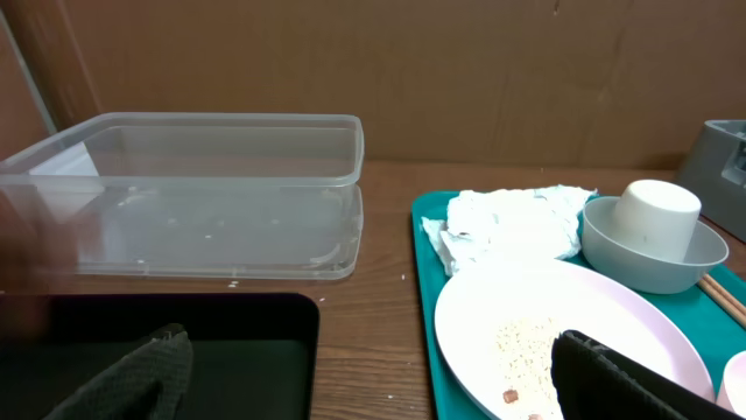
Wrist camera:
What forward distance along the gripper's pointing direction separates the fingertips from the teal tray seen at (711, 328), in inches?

I'd say 6.7 inches.

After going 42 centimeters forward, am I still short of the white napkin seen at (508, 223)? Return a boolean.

False

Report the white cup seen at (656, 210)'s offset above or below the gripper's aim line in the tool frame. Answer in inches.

For the arm to point straight at the white cup seen at (656, 210), its up/down shift in the gripper's frame is 2.8 inches down.

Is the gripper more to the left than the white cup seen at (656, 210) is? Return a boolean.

True

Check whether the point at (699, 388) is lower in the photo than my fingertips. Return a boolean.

True.

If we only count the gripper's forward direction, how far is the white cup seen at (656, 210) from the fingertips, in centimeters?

Looks like 22.3 centimeters.

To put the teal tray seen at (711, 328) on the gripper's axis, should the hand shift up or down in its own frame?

For pointing at the teal tray seen at (711, 328), the required vertical shift in the gripper's own frame is down.

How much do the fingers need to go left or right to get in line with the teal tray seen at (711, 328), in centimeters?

I'd say 28.6 centimeters to the right.

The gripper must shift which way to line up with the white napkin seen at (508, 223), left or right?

Right, as far as I can tell.

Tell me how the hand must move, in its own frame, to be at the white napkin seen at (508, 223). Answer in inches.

Go 5.4 inches to the right, 4.3 inches down and 10.7 inches forward.

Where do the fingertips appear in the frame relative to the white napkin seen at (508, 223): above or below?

The fingertips appear below the white napkin seen at (508, 223) in the frame.

